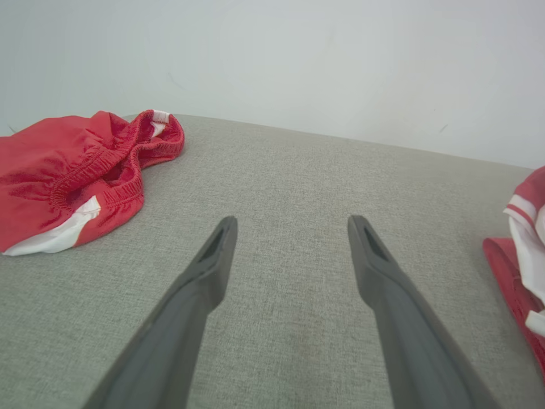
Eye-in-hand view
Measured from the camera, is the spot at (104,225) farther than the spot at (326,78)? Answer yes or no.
no
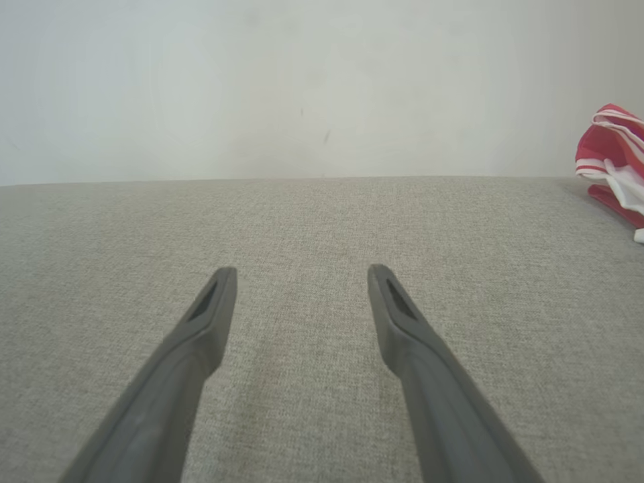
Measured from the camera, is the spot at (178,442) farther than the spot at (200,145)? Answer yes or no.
no
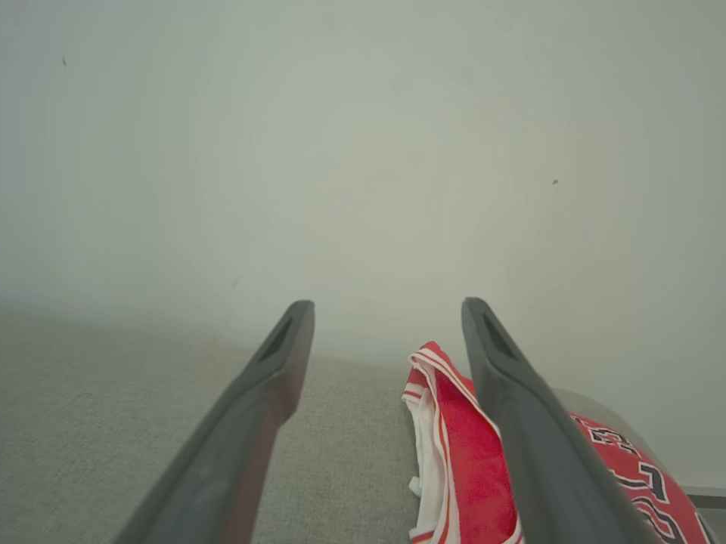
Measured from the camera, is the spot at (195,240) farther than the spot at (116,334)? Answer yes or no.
yes
